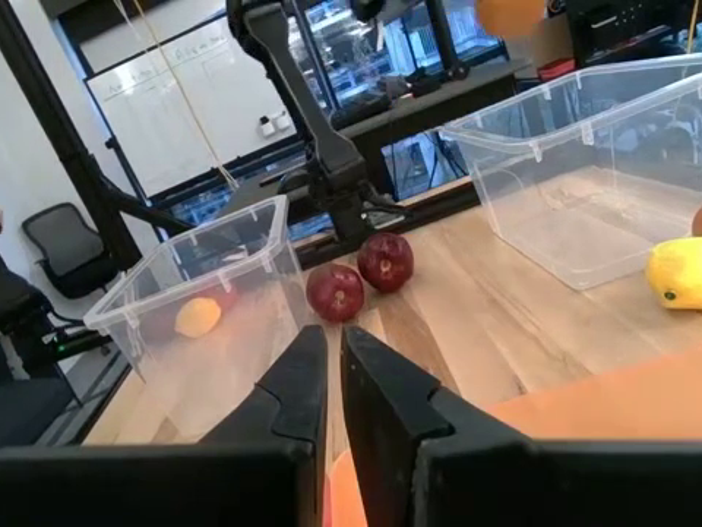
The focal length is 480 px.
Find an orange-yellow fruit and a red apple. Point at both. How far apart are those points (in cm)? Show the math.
Orange-yellow fruit: pixel (201, 314), depth ≈ 40.6 cm
Red apple: pixel (385, 255), depth ≈ 55.8 cm
Gap in the image plane ≈ 19.3 cm
Depth gap = 55.8 - 40.6 = 15.2 cm
Distance = √(gap in the image plane² + depth gap²) = √(19.3² + 15.2²) = 24.6 cm
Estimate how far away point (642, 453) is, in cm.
3.6
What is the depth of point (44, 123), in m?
0.714
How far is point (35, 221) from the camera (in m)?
3.193
